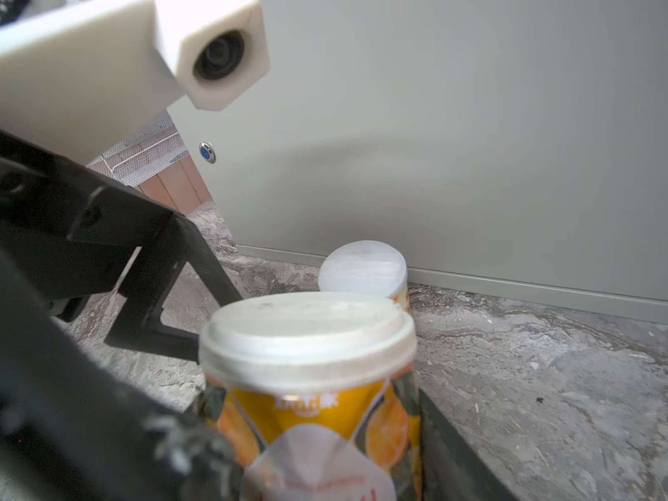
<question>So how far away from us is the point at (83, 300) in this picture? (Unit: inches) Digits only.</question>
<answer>4.6</answer>
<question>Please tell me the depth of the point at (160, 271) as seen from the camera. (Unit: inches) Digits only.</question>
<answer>5.0</answer>
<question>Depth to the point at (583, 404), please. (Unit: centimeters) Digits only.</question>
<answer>21.4</answer>
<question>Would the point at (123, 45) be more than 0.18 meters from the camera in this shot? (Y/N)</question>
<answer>N</answer>
